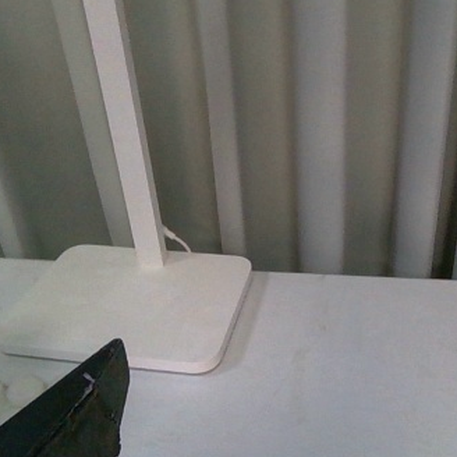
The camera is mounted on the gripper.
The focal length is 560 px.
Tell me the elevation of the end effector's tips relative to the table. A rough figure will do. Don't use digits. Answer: two hundred eighty-one millimetres
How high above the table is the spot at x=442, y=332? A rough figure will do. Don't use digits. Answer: zero millimetres
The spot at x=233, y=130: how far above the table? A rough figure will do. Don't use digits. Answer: one hundred fifty-six millimetres
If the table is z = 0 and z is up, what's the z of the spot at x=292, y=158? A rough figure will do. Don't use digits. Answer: one hundred nineteen millimetres
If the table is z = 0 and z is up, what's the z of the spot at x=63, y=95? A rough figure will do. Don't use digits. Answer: one hundred eighty-four millimetres
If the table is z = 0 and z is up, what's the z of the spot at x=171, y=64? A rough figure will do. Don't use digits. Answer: two hundred twenty-one millimetres
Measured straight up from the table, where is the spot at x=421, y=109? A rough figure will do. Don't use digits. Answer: one hundred eighty-six millimetres
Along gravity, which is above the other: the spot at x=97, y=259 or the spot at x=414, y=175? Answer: the spot at x=414, y=175
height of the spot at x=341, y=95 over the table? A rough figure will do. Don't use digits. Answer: one hundred ninety-seven millimetres
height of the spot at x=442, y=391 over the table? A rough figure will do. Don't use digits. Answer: zero millimetres
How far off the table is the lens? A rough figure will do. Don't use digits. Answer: three hundred fifty millimetres
